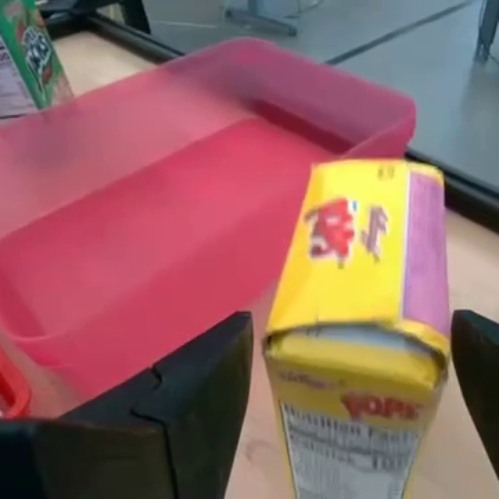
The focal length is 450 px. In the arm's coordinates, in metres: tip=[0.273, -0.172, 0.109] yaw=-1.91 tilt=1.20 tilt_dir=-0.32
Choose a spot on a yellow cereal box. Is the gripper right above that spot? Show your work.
Yellow cereal box: pixel (363, 298)
Going straight down, the gripper lands at: (351, 329)
Gap right in the picture ≈ 0.002 m
Gap up in the picture ≈ -0.005 m, after correcting for the viewing angle (in raw pixels, the point is above the landing spot)
Picture right, in the arm's axes = (cos(yaw), sin(yaw)) = (cos(-1.91), sin(-1.91)) = (-0.333, -0.943)
Picture up, in the arm's axes = (-sin(yaw), cos(yaw)) = (0.943, -0.333)
Move = gap right × picture right + gap up × picture up = 0.002 × (-0.333, -0.943) + (-0.005) × (0.943, -0.333) = (-0.005, 0.000) m
Target = tip + move = (0.273, -0.172) + (-0.005, 0.000) = (0.268, -0.172) m
Length of the move = √((-0.005)² + 0.000²) = 0.005 m
Lined up (within 0.02 m)? 0.005 < 0.02, so yes
